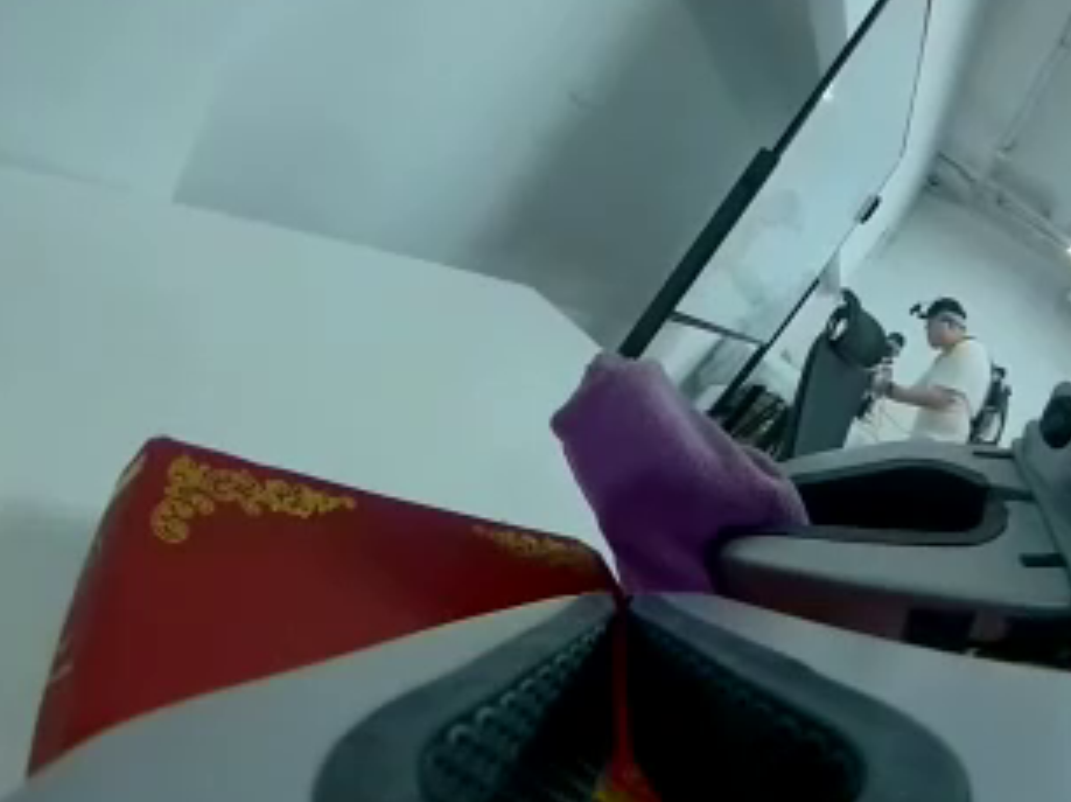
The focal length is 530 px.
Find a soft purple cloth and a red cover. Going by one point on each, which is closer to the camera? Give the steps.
Soft purple cloth: pixel (663, 485), depth ≈ 15.1 cm
Red cover: pixel (229, 569), depth ≈ 10.5 cm
Depths: 10.5 < 15.1
Answer: red cover
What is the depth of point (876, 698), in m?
0.060
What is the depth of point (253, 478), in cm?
13.1
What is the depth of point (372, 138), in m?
0.620
